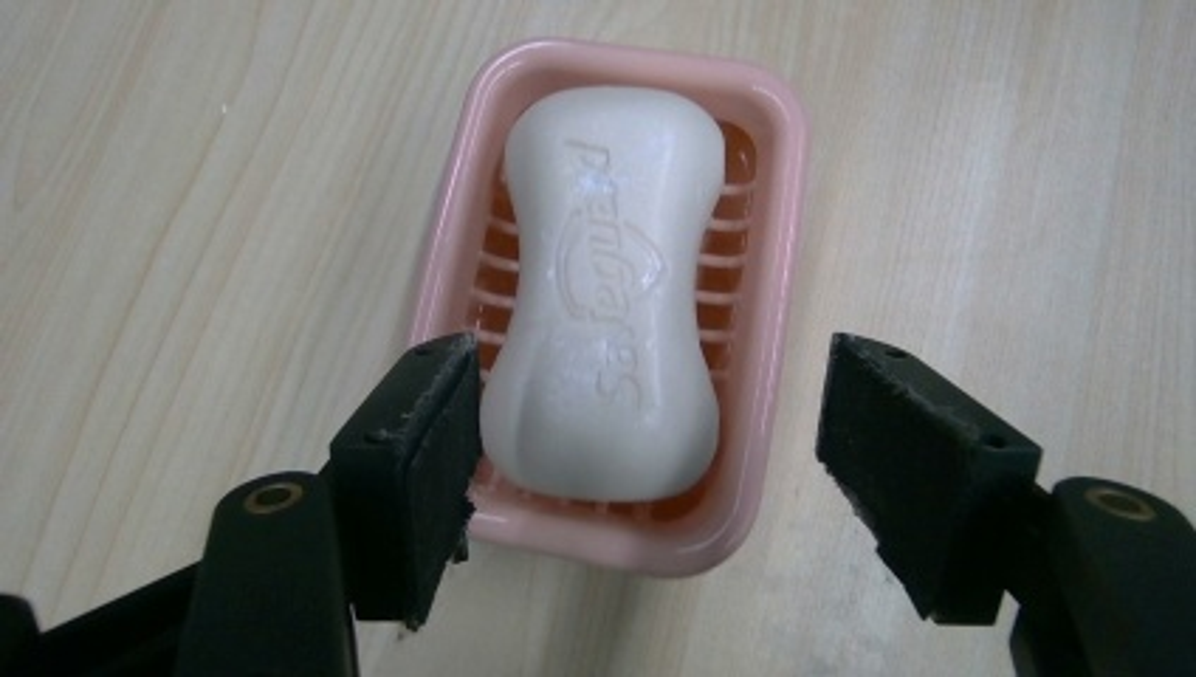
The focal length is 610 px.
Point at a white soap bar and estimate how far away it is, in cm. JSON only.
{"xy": [607, 297], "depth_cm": 12.4}
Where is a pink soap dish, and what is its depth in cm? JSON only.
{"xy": [782, 198], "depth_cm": 14.1}
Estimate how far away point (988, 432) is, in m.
0.07
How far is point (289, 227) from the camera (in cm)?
18.3
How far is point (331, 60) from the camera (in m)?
0.19
